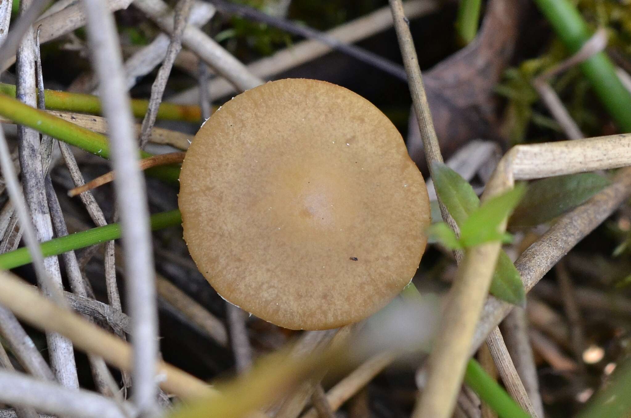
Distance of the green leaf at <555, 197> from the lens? 82 mm
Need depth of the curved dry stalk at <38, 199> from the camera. 78 mm
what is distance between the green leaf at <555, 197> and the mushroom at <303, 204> 31 mm
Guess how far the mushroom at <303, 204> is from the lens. 74 mm
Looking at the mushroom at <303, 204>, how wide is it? 27 mm
